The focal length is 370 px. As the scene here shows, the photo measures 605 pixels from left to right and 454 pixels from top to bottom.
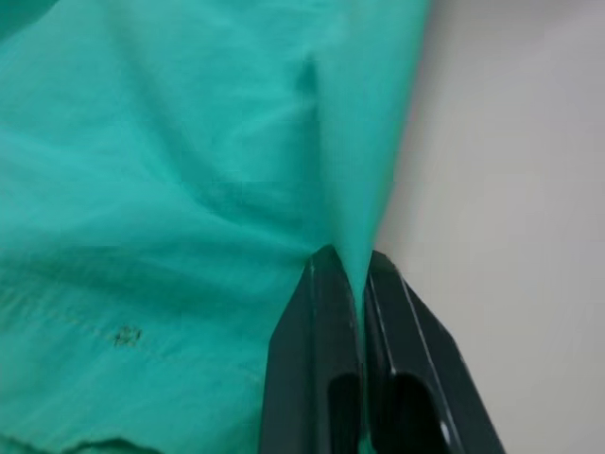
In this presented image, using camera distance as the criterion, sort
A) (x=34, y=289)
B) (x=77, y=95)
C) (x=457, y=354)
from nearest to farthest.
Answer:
(x=457, y=354) < (x=34, y=289) < (x=77, y=95)

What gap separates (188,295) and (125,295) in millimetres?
14

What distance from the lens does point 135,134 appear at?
0.106 meters

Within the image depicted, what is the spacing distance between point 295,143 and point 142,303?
0.057 meters

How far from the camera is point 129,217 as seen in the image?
0.089 m

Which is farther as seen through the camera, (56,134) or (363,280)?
(56,134)

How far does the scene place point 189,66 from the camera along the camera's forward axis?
0.365 feet

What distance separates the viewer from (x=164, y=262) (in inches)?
3.41

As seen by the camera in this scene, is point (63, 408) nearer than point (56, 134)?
Yes

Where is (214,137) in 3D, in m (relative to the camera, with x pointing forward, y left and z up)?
(0.105, 0.025, 0.025)

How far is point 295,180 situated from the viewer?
100 mm

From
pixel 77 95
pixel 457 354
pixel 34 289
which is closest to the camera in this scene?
pixel 457 354

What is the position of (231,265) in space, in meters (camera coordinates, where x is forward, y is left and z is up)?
(0.089, 0.017, -0.009)

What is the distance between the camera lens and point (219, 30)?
0.385ft

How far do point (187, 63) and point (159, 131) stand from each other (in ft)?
0.078

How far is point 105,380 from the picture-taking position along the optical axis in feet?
0.255

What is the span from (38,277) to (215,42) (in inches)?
3.27

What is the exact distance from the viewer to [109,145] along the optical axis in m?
0.104

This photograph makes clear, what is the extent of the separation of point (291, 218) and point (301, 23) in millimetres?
70

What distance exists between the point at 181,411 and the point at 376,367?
1.61 inches

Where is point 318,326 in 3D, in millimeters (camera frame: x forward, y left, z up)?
(64, -3, -17)

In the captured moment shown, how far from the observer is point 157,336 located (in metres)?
0.082

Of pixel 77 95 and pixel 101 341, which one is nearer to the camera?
pixel 101 341
